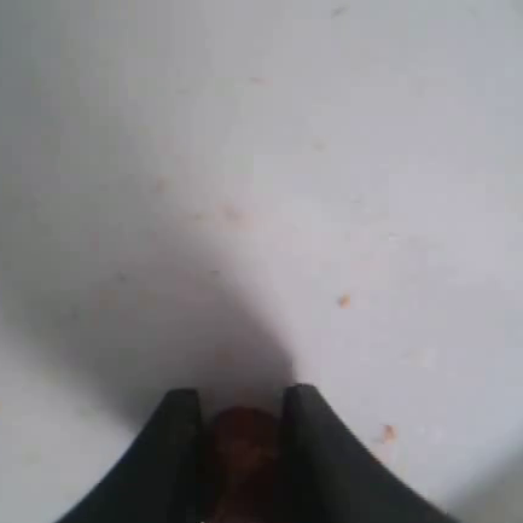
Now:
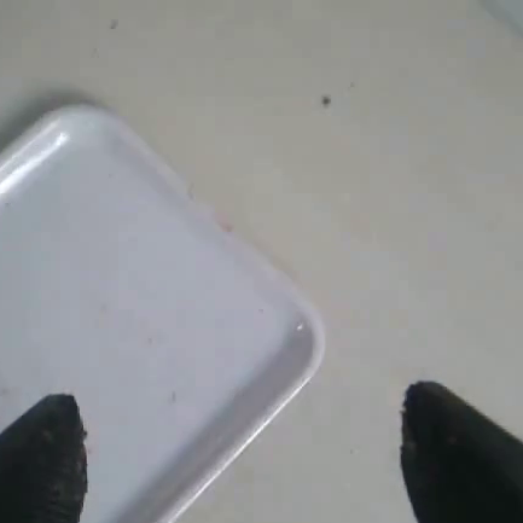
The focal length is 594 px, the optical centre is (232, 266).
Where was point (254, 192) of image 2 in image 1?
out of view
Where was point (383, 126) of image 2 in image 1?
out of view
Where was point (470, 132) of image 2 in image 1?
out of view
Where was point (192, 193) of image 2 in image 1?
out of view
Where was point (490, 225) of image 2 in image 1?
out of view
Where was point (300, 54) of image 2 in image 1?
out of view
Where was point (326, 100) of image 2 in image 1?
out of view
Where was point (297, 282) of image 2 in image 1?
out of view
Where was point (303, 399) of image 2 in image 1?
out of view
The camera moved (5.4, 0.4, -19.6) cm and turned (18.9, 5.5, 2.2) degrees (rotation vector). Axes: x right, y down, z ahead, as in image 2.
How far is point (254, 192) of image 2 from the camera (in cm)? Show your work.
In image 1: out of view, so can't triangulate
Estimated depth ≈ 32.2 cm
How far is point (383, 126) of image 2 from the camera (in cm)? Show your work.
In image 1: out of view, so can't triangulate
Estimated depth ≈ 33.3 cm
